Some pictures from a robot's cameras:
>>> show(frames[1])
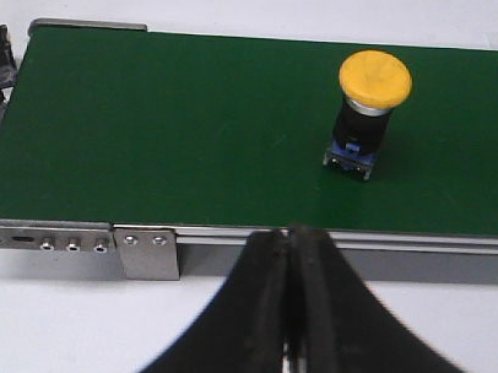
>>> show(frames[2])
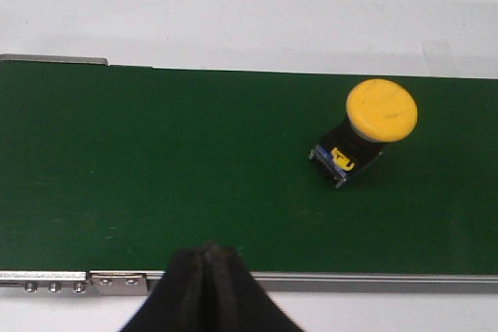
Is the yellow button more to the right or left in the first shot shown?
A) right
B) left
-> A)
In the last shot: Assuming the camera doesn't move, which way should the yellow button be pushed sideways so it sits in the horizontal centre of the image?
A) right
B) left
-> B)
